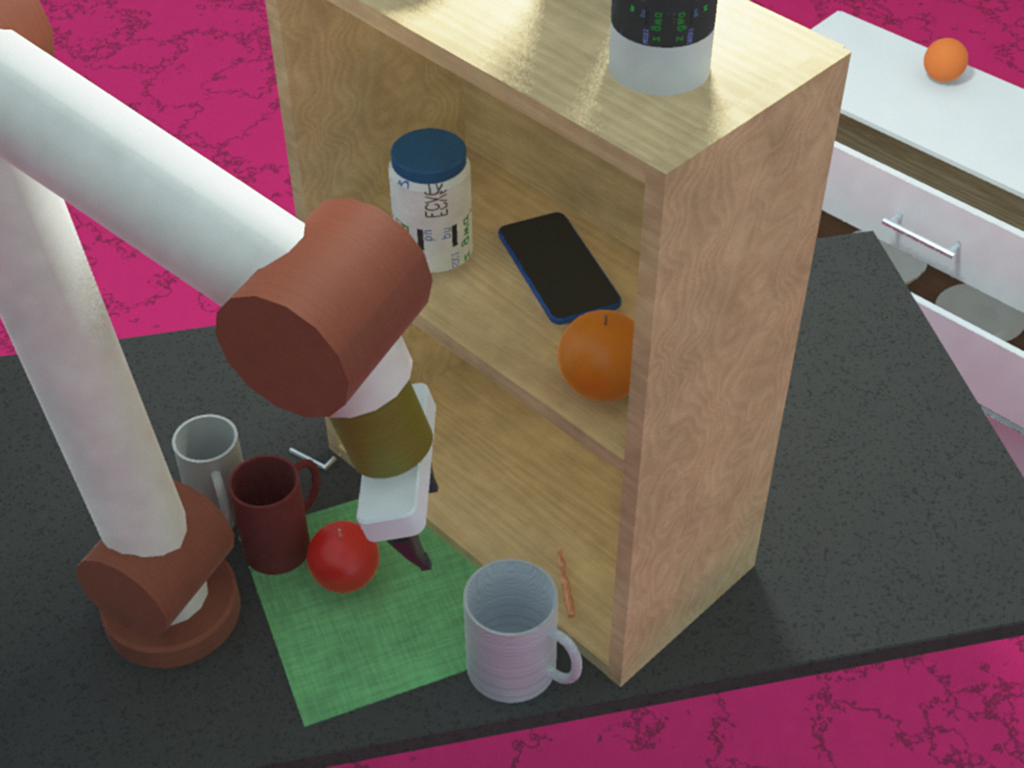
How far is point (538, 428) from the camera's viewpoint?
5.416 ft

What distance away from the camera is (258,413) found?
5.557 ft

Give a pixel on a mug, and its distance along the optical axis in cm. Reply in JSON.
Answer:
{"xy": [206, 445], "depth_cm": 156.5}

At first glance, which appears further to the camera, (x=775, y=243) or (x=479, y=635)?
(x=479, y=635)

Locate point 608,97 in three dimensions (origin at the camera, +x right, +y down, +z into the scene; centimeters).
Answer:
(7.0, -20.8, 104.0)

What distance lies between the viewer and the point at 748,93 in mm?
1043

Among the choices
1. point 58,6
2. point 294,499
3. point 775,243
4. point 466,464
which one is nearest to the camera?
point 775,243

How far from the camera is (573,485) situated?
5.216 ft

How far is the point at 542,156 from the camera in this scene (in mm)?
1429

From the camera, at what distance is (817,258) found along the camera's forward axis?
6.187 feet

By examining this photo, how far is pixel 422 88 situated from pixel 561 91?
40.3 centimetres

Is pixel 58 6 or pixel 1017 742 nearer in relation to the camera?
pixel 1017 742

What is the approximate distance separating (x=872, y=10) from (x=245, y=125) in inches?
65.06

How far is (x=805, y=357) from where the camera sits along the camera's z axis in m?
1.755

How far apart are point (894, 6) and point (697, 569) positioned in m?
2.742

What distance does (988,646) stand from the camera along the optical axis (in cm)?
235.4

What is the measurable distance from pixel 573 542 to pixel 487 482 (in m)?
0.126

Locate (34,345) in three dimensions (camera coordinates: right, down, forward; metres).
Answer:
(-0.395, -0.032, 1.184)
